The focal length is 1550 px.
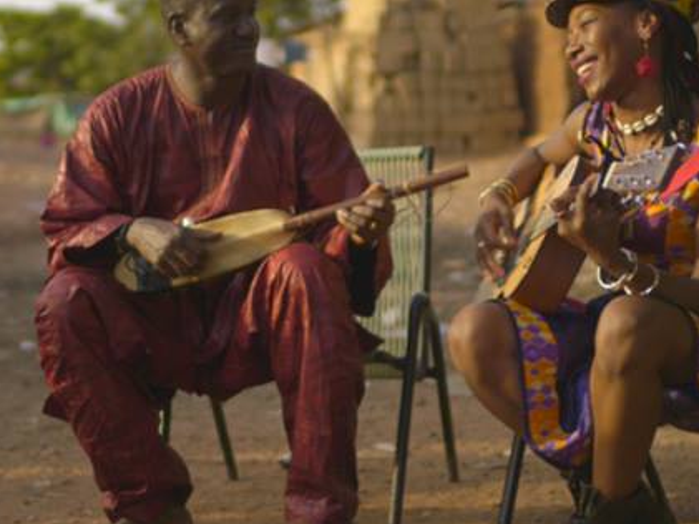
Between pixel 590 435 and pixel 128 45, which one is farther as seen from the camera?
pixel 128 45

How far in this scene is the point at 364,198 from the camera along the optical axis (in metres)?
3.99

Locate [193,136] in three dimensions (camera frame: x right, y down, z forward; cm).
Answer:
(-44, -36, 440)

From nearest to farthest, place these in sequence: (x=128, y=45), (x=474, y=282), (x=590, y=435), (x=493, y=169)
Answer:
(x=590, y=435) → (x=474, y=282) → (x=493, y=169) → (x=128, y=45)

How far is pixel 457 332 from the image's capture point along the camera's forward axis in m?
3.83

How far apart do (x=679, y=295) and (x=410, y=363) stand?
1063mm

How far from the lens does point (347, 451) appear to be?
403 centimetres

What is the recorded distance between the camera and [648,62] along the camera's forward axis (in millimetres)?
3809

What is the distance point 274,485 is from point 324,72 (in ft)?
48.9

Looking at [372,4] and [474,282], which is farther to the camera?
[372,4]

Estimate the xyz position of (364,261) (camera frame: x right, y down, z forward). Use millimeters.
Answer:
(41, -2, 4222)

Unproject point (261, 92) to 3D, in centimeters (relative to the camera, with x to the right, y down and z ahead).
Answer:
(-26, -49, 449)

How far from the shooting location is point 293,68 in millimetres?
22077

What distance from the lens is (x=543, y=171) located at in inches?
169

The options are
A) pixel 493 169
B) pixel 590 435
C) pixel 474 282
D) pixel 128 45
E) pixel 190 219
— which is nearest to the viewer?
pixel 590 435

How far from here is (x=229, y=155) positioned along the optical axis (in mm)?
4389

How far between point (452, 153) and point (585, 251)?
1505 cm

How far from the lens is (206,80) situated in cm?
439

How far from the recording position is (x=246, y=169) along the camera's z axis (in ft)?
14.3

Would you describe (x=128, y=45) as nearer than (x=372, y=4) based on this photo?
No

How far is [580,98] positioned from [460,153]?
13.8 m

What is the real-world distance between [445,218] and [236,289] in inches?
364

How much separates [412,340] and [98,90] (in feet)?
141
